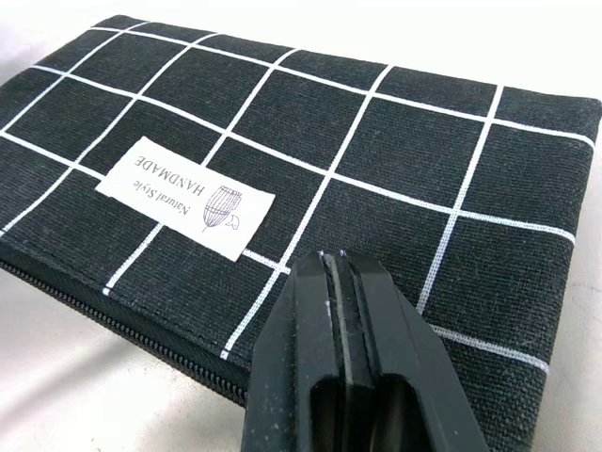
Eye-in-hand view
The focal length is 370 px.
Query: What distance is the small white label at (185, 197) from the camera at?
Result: 12.1 centimetres.
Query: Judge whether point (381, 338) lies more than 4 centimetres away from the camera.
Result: Yes.
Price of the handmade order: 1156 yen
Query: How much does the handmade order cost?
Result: 1156 yen
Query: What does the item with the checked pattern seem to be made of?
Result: It seems to be made of woven fabric.
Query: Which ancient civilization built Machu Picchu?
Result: The Inca
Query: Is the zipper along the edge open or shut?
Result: The zipper looks shut.
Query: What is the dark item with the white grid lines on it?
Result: A zippered fabric pouch
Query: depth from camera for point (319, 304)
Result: 7.0 centimetres.
